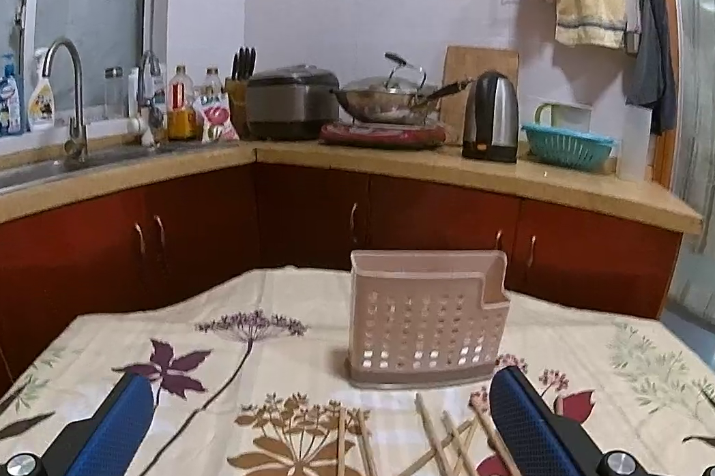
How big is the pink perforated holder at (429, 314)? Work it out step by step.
Physical size: about 16.0 cm
Edge pixels: (428, 251), (428, 387)
Size in the image = 387 - 251 = 136 px
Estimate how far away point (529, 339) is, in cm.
56.6
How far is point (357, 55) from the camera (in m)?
1.48
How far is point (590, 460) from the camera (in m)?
0.07
